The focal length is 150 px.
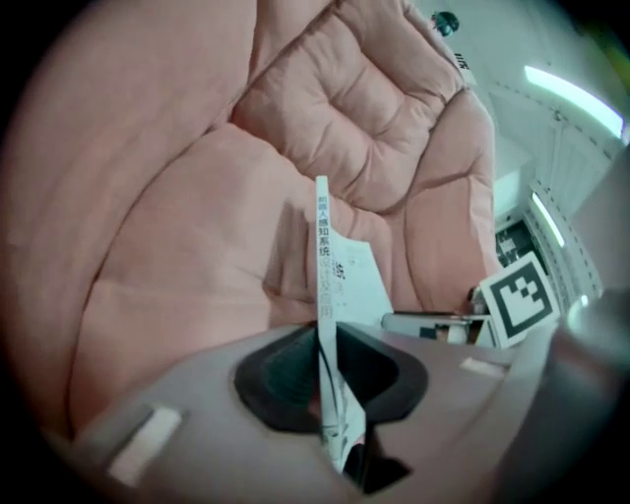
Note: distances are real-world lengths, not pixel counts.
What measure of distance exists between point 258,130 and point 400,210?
0.29 m

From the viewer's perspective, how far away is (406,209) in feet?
0.93

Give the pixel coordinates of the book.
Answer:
[323,246]

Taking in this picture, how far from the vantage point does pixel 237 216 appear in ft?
0.38

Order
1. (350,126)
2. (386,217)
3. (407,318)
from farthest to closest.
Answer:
(386,217), (350,126), (407,318)

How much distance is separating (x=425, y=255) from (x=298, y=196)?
8.87 inches

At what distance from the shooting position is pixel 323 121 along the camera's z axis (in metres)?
0.18

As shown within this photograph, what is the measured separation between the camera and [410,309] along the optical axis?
0.21 metres

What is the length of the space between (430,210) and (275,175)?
273 millimetres

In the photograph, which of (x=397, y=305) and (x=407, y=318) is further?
(x=397, y=305)

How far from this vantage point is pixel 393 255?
0.810 feet

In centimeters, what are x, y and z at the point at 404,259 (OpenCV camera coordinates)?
(15.2, 1.8, 24.9)

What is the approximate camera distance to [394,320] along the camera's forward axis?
0.539ft

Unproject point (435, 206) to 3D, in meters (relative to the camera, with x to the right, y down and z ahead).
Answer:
(0.217, -0.082, 0.234)

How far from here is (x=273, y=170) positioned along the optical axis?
0.488 ft

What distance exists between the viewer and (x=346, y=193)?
0.867 feet

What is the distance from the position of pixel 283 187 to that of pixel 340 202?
13.0 centimetres

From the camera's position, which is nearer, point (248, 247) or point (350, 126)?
point (248, 247)
